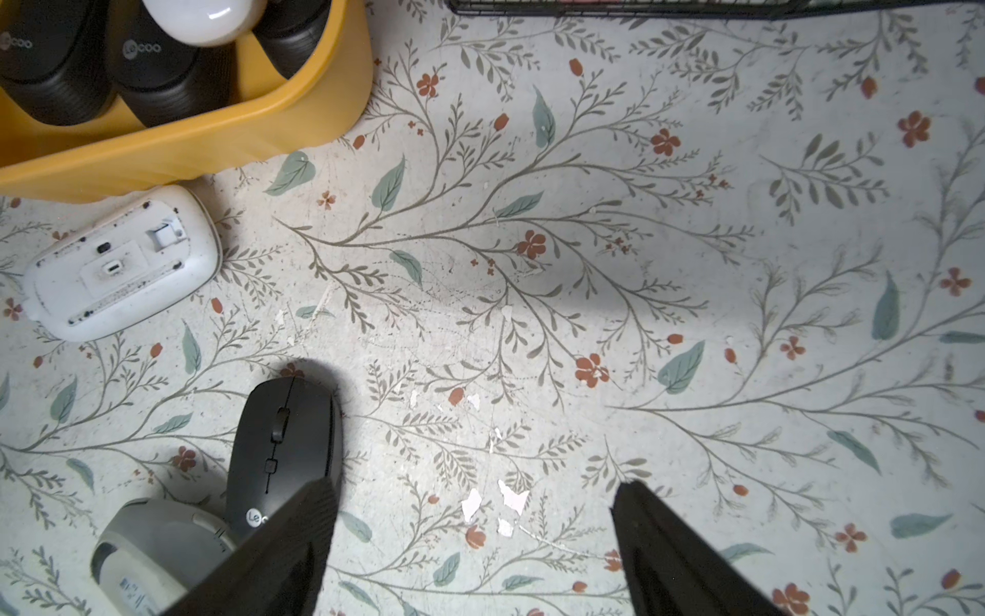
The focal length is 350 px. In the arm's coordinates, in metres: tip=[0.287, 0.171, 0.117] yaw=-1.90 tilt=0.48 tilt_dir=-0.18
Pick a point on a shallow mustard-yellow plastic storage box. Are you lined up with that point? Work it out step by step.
Shallow mustard-yellow plastic storage box: pixel (107, 157)
Going straight down, the gripper lands at: (494, 395)
Offset right in the image ≈ -0.167 m
Offset up in the image ≈ 0.110 m
Image right, in the arm's axes = (cos(yaw), sin(yaw)) = (cos(-1.90), sin(-1.90)) = (-0.323, -0.946)
Image up, in the arm's axes = (-sin(yaw), cos(yaw)) = (0.946, -0.323)
Move = offset right × image right + offset up × image up = -0.167 × (-0.323, -0.946) + 0.110 × (0.946, -0.323) = (0.158, 0.122) m
Goal = tip + move = (0.287, 0.171) + (0.158, 0.122) = (0.445, 0.293) m
Length of the move = √(0.158² + 0.122²) = 0.200 m
Lined up (within 0.02 m)? 0.200 ≥ 0.02, so no
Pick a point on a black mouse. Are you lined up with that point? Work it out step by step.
Black mouse: pixel (289, 432)
Going straight down, the gripper lands at: (494, 395)
Offset right in the image ≈ -0.113 m
Offset up in the image ≈ -0.016 m
Image right, in the arm's axes = (cos(yaw), sin(yaw)) = (cos(-1.90), sin(-1.90)) = (-0.323, -0.946)
Image up, in the arm's axes = (-sin(yaw), cos(yaw)) = (0.946, -0.323)
Move = offset right × image right + offset up × image up = -0.113 × (-0.323, -0.946) + (-0.016) × (0.946, -0.323) = (0.021, 0.112) m
Goal = tip + move = (0.287, 0.171) + (0.021, 0.112) = (0.308, 0.283) m
Length of the move = √(0.021² + 0.112²) = 0.114 m
Lined up (within 0.02 m)? 0.114 ≥ 0.02, so no
